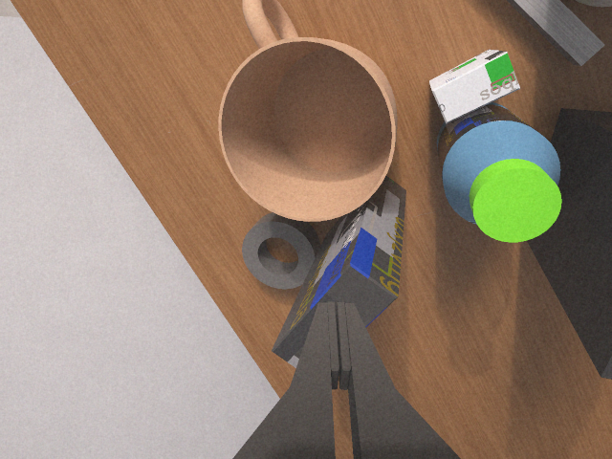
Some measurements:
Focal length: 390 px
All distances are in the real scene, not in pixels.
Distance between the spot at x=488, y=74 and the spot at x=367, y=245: 9.8 cm
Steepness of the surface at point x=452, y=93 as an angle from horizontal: 0 deg
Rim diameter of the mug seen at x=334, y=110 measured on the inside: 8.6 cm
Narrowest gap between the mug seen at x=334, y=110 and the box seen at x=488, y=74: 1.8 cm
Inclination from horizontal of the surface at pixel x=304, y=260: 0 deg
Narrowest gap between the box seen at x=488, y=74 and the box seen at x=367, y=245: 5.4 cm
